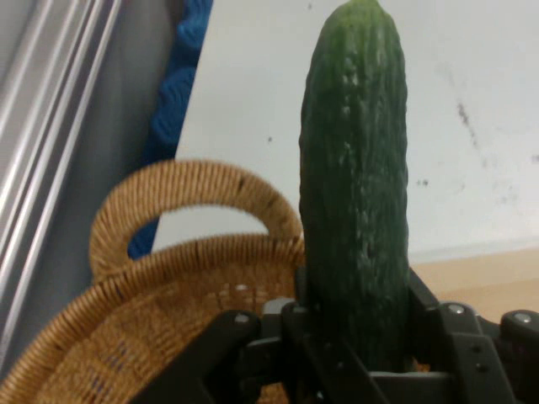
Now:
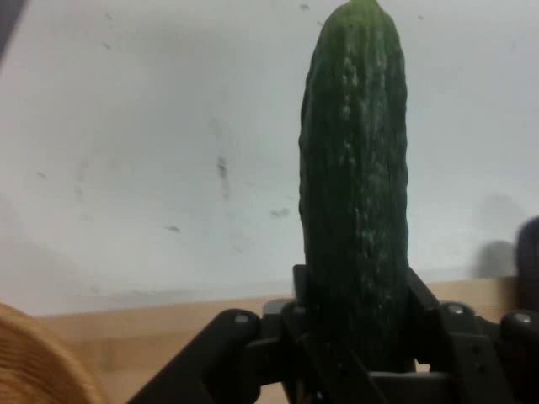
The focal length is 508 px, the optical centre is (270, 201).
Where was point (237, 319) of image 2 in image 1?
on the gripper
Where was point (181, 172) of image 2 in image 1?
[419, 126]
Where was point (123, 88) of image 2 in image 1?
hidden
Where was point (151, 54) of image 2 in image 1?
hidden
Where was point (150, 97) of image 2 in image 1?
hidden
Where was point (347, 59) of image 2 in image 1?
moved
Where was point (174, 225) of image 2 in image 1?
[424, 179]
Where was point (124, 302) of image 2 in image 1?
hidden
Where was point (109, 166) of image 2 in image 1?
hidden
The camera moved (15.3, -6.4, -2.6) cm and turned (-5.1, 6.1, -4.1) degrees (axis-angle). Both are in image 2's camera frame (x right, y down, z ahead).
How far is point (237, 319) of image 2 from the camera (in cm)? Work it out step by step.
Same point in image 1: it moves with the camera, so can't triangulate
Depth by eye ≈ 13.1 cm
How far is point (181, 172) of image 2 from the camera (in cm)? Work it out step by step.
Same point in image 1: (419, 126)
Lens distortion: small
With the camera's turn undone = (419, 126) rotated by (5.1, -6.1, 4.1) degrees = (370, 91)
Disparity in x = 370 - 181 = 189 px
Pixels from centre = 370 - 270 = 100 px
Depth = (focal length × move right - pixels from centre × move ahead) / disparity = (508 × 15.3 - 100 × (-2.6)) / 189 = (7772.4 - (-260)) / 189 = 8032.4 / 189 = 42.5 cm
